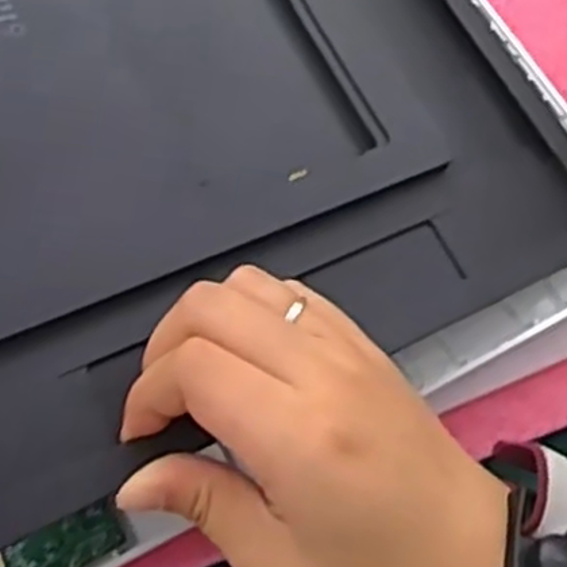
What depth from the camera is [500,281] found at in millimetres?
359

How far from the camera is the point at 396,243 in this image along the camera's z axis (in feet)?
1.16

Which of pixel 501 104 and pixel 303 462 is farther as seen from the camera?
pixel 501 104

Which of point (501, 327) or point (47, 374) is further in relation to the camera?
point (501, 327)

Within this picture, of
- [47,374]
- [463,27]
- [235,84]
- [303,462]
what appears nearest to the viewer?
[303,462]

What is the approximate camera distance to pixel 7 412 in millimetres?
282

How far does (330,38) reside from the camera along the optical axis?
14.64 inches

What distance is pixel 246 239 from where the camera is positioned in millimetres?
329

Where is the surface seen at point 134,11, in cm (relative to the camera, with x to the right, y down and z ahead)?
(-5.7, -10.4, 34.4)

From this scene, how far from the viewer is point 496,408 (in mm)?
382

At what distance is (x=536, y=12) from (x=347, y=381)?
0.823 ft

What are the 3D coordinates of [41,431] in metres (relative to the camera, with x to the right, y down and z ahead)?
(-0.073, 0.044, 0.284)

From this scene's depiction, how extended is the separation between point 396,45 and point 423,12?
0.080ft

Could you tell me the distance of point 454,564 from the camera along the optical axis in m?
0.27

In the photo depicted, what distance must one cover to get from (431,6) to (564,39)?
0.07 metres

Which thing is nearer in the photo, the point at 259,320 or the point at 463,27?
the point at 259,320

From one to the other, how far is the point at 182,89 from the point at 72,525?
0.544ft

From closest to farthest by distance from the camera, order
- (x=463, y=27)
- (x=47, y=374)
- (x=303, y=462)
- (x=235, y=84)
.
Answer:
(x=303, y=462)
(x=47, y=374)
(x=235, y=84)
(x=463, y=27)

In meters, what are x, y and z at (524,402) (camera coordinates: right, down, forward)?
(0.093, 0.045, 0.385)

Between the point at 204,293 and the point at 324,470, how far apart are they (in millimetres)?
63

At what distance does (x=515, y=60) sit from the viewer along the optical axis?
399 millimetres

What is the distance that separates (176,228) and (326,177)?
0.07 metres

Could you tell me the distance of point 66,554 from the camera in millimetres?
349
